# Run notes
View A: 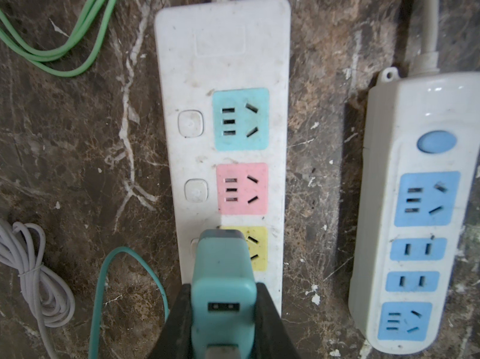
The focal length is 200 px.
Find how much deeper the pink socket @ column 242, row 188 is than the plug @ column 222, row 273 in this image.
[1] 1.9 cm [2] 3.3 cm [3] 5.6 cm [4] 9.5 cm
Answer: [3]
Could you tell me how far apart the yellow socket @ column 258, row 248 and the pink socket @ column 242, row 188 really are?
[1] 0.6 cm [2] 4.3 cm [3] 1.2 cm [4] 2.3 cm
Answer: [2]
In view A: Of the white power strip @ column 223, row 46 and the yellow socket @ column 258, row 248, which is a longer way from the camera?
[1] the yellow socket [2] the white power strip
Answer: [1]
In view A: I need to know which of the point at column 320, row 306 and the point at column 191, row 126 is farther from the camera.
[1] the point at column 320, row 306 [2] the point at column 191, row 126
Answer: [1]
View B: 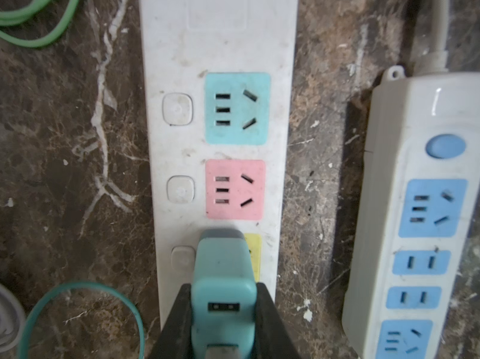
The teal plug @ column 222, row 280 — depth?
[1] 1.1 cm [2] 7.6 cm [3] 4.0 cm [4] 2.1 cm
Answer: [2]
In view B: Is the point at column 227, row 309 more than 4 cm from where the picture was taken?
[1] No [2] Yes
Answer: [2]
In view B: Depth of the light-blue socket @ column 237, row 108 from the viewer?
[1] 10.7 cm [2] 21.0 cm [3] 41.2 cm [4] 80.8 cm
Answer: [1]
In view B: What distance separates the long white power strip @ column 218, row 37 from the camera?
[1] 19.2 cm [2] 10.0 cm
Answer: [2]
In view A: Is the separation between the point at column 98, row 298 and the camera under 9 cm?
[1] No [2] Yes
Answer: [1]
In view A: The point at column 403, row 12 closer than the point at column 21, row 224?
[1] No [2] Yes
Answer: [2]
